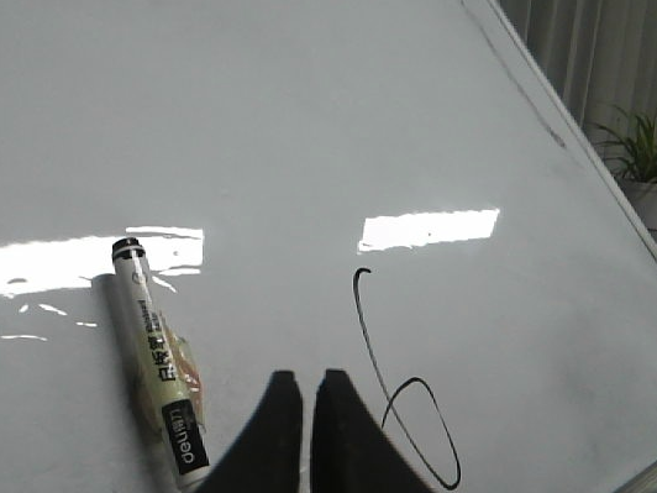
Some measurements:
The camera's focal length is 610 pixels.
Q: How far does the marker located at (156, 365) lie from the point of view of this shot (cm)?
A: 25
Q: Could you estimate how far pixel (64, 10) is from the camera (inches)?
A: 14
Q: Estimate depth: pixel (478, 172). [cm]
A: 52
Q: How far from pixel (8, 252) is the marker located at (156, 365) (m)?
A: 0.08
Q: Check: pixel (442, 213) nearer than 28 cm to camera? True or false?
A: False.
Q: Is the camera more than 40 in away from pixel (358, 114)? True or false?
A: False.
